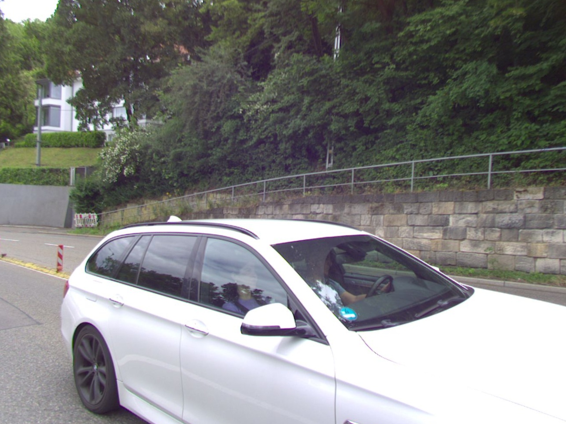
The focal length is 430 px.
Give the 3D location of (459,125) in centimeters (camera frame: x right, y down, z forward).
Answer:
(494, -236, 1218)

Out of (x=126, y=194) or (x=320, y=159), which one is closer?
(x=320, y=159)

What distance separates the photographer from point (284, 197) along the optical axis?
17.0 meters

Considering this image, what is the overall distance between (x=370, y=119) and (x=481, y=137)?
3.31 meters

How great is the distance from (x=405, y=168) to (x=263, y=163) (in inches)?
267

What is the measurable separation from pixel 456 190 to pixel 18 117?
57.9 m

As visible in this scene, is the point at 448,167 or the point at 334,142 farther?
the point at 334,142

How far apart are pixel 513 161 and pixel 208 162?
13268 millimetres

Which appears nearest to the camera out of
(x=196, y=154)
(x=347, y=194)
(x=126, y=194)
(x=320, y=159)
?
(x=347, y=194)

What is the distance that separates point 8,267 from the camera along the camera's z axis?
12542mm

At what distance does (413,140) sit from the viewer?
1305 cm

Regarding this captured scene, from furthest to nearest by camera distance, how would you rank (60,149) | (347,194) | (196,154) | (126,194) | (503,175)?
(60,149) → (126,194) → (196,154) → (347,194) → (503,175)

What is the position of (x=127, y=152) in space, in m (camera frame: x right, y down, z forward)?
(-8.99, -3.37, 25.11)

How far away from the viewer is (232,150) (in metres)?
18.9

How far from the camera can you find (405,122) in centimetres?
1322

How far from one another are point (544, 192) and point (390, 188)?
4.86 m

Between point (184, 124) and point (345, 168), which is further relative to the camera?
point (184, 124)

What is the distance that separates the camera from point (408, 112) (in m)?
13.4

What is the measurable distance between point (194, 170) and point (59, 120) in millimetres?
43109

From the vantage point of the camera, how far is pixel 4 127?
57009 millimetres

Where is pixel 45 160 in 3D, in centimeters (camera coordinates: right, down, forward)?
(-2346, -493, 4275)

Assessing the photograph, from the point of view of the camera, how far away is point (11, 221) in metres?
34.3

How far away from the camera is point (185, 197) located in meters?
20.2
